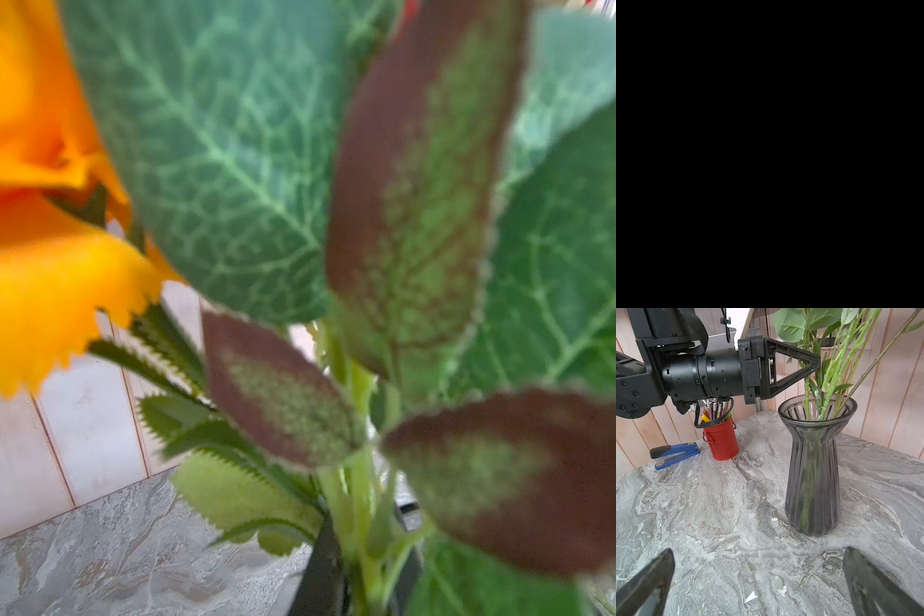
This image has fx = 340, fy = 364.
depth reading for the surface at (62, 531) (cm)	35.6
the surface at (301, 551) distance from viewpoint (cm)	32.4
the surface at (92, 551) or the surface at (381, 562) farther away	surface at (92, 551)
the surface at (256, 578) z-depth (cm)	31.1
